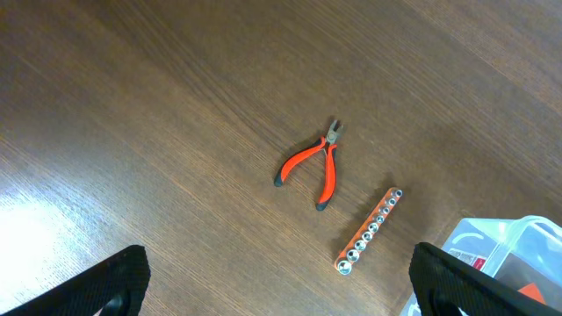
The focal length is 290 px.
* **tool tip to the orange socket rail located at 349,254 (inches):** 10.3
* **the pliers located at 325,144 sideways correction (inches; use signs: + is right):** +2.1
